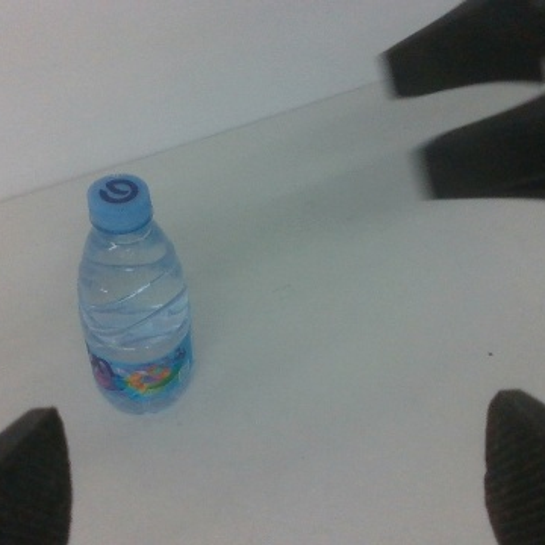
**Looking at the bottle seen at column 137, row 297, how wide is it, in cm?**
Something like 6.2 cm.

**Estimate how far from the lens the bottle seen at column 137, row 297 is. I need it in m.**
The depth is 0.379 m.

